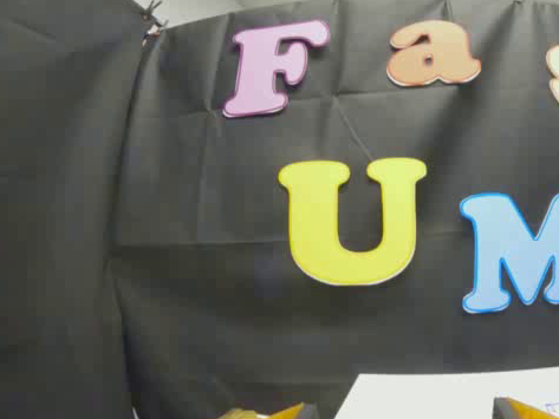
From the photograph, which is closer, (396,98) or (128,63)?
(396,98)

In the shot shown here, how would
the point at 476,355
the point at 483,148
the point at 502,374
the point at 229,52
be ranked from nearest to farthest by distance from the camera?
the point at 502,374 < the point at 476,355 < the point at 483,148 < the point at 229,52

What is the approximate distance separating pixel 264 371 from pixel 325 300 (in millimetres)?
257

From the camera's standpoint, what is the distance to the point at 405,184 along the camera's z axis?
0.86m

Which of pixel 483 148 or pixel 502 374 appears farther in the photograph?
pixel 483 148

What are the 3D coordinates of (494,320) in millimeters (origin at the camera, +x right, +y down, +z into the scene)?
(492, 300, 744)

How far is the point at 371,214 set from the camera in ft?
2.88

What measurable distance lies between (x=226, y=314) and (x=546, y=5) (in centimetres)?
143.6

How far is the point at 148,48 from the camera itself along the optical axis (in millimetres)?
1155

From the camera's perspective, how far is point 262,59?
105.3cm

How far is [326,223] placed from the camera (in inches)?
35.10

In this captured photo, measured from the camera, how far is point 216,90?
1065mm

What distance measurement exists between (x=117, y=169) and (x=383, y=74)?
2.602 feet

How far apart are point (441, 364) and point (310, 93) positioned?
0.86 m

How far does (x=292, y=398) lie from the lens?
825 mm

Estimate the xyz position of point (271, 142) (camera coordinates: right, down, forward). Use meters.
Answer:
(-0.028, -0.198, 0.982)

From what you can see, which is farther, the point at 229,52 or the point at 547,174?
the point at 229,52

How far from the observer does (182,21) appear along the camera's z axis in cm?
143.7

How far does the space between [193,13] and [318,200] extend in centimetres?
138.3

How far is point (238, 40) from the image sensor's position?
109.1 centimetres

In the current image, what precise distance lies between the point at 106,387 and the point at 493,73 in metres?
1.41

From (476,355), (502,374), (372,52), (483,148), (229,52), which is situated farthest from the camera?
(229,52)

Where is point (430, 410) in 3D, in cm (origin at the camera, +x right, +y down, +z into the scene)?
(21.8, 36.7, 48.8)
